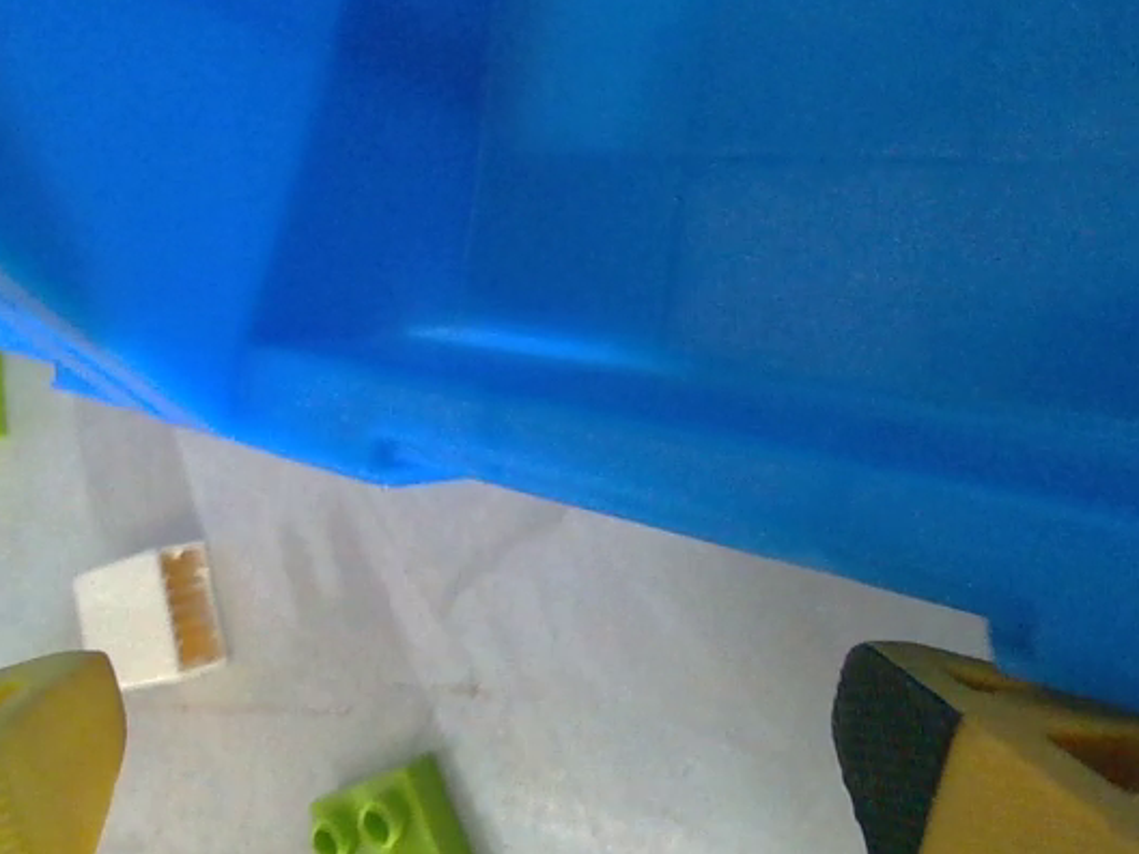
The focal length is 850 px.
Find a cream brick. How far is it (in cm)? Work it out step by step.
Pixel: (153, 614)
Edges: (135, 555), (164, 683)
Size in the image = √((164 − 135)² + (683 − 555)²) = 131 px
True size ≈ 3.2 cm
Distance from the camera = focal length × true size / size in the image = 850 × 3.2 / 131 = 20.8 cm
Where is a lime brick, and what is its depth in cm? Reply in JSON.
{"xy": [392, 835], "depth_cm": 16.4}
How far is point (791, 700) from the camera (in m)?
0.135
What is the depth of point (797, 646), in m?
0.134
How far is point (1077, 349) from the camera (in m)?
0.105
